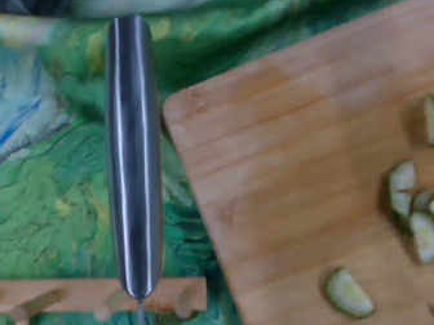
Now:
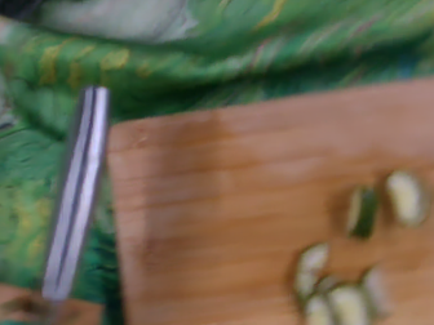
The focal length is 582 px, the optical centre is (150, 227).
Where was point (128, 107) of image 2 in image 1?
[178, 77]
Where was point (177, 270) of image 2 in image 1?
[266, 223]
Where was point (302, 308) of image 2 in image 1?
[405, 229]
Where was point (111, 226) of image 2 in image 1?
[189, 198]
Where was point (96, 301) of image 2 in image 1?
[193, 274]
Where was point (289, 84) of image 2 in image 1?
[332, 14]
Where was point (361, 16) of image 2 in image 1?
out of view
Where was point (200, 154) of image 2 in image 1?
[262, 103]
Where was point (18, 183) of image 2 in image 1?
[88, 179]
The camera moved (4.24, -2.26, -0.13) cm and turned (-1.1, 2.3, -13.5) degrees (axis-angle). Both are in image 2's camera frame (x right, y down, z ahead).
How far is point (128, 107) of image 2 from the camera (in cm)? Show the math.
Same point in image 1: (178, 77)
Lens distortion: small
Without the rotation = (178, 77) rotated by (1.1, -2.3, 13.5) degrees = (191, 73)
Disparity in x = 191 − 128 = 63 px
Pixels from centre = 191 − 150 = 41 px
Depth = (focal length × move right − pixels from centre × move ahead) / disparity = (582 × 4.24 − 41 × (-0.13)) / 63 = (2467.68 − (-5.33)) / 63 = 2473.01 / 63 = 39.3 cm
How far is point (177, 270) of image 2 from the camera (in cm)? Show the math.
Same point in image 1: (266, 223)
Lens distortion: small
Without the rotation = (266, 223) rotated by (1.1, -2.3, 13.5) degrees = (241, 236)
Disparity in x = 241 − 177 = 64 px
Pixels from centre = 241 − 150 = 91 px
Depth = (focal length × move right − pixels from centre × move ahead) / disparity = (582 × 4.24 − 91 × (-0.13)) / 64 = (2467.68 − (-11.83)) / 64 = 2479.51 / 64 = 38.7 cm
